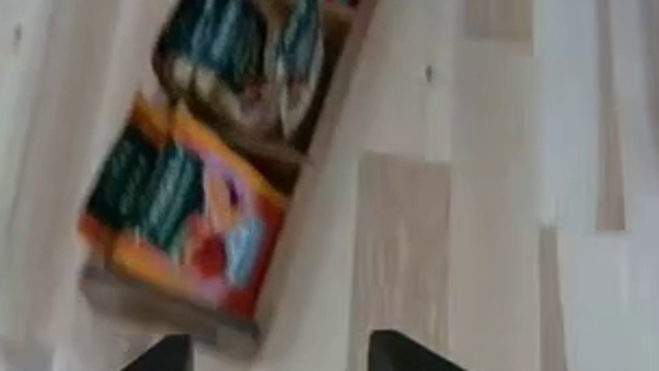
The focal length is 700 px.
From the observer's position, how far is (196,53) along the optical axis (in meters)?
0.286

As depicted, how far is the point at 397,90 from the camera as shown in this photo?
0.378m

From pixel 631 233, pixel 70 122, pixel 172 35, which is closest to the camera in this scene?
pixel 172 35

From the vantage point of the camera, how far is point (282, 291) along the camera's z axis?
0.325 m

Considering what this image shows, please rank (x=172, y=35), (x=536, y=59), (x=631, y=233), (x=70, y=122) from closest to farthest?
(x=172, y=35) < (x=70, y=122) < (x=631, y=233) < (x=536, y=59)

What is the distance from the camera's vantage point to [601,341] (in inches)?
13.57

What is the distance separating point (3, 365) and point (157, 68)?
0.147m

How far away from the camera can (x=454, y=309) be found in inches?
13.29

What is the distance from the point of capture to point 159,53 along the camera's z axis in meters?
0.283

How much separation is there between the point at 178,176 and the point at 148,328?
78 millimetres

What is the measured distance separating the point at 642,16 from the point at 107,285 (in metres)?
0.330

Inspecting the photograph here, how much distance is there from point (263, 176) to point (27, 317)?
12.5 cm

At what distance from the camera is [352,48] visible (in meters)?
0.349

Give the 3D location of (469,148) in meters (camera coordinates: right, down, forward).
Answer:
(0.069, -0.018, 0.372)

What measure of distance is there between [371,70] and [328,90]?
0.208ft

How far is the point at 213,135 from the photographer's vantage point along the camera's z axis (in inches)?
11.24

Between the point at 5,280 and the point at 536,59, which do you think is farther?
the point at 536,59

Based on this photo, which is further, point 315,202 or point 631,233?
point 631,233

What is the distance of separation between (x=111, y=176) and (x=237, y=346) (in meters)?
0.084

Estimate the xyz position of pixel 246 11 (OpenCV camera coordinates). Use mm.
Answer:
(-36, -73, 304)

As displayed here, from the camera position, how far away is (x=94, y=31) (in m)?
0.360

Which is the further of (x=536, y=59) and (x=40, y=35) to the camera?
(x=536, y=59)

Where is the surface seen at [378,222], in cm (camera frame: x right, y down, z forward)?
(2.2, 1.8, 34.8)
